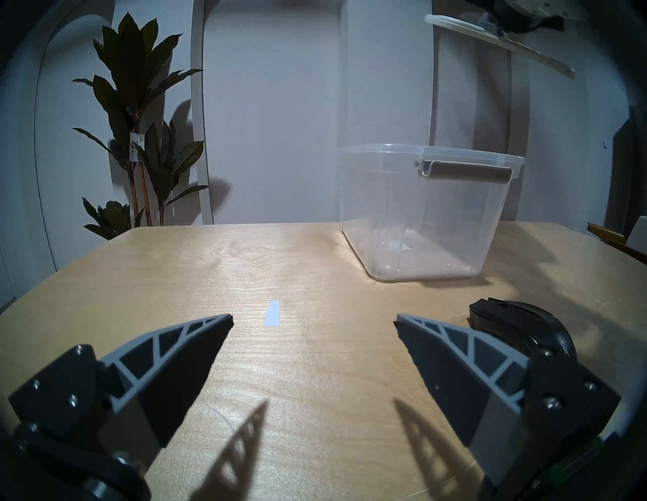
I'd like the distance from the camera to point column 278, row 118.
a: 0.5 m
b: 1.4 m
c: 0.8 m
b
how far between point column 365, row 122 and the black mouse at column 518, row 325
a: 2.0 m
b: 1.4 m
b
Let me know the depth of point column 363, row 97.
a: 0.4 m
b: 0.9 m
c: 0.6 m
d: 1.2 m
d
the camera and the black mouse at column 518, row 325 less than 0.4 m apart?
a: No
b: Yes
b
